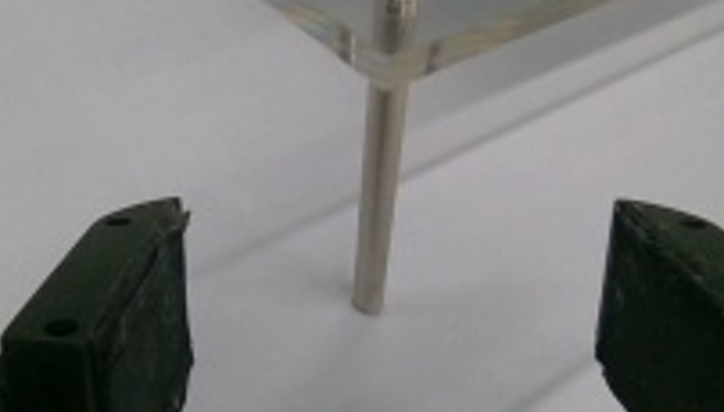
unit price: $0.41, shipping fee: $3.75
Checking: how far is the thin metal leg at 378,180 from my camera right now? (Unit: centimetres) Roughly is fine.
Answer:
13 cm
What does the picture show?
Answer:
Two black gripper fingers on either side of a thin metal rod that stands on a white surface and supports the corner of a clear panel.
Given the spot at pixel 571,403 and the spot at pixel 184,19, return the one closer to the camera.
Answer:
The spot at pixel 571,403
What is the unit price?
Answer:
$0.41
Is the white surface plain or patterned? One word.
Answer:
Plain
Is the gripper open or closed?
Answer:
The gripper is open.
